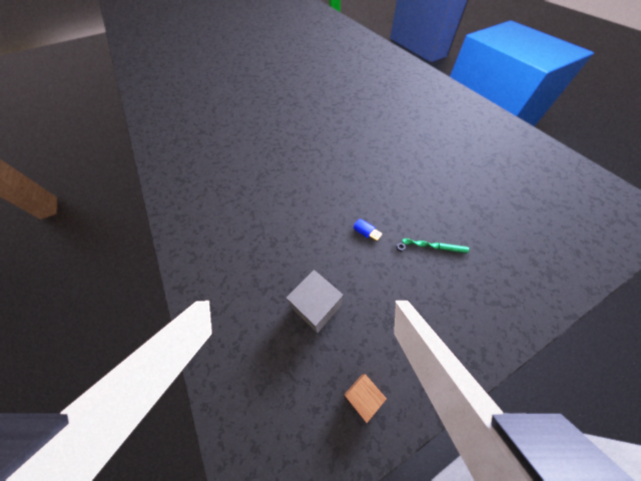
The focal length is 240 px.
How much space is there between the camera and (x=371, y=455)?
8.24 inches

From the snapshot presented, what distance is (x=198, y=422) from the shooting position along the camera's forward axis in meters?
0.225

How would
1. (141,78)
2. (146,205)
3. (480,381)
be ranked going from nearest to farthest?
1. (480,381)
2. (146,205)
3. (141,78)

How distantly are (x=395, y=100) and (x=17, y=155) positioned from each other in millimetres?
2798

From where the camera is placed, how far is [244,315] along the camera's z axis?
274 millimetres

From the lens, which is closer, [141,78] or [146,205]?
[146,205]

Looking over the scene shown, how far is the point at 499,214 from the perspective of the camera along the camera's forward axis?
0.334 meters

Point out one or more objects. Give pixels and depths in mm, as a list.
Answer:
- plug (367,229): 316 mm
- cube (315,301): 239 mm
- block (365,397): 210 mm

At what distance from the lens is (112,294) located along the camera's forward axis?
1.220m

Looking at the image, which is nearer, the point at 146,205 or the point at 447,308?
the point at 447,308

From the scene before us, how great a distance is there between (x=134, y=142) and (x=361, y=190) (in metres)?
0.425

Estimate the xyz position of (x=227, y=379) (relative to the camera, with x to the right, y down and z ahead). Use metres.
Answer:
(-0.094, 0.141, 0.242)

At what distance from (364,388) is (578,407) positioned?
4.297 ft

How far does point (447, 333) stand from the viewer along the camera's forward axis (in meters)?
0.258

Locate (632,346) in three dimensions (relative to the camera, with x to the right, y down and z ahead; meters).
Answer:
(1.350, 0.457, 1.029)

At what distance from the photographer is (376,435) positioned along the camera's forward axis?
8.51 inches

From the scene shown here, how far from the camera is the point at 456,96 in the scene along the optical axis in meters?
0.483

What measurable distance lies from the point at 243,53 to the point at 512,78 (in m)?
1.303
